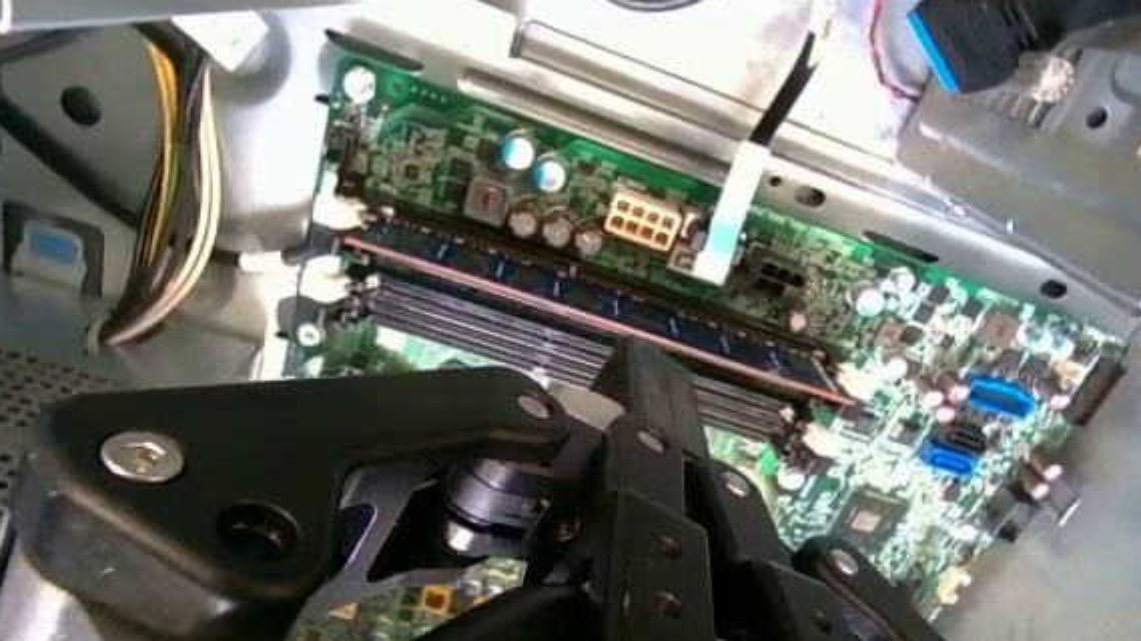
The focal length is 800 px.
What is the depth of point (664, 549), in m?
0.093
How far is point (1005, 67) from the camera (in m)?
0.162
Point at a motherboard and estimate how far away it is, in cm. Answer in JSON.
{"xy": [901, 401], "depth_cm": 25.2}
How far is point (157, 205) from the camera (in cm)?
21.4
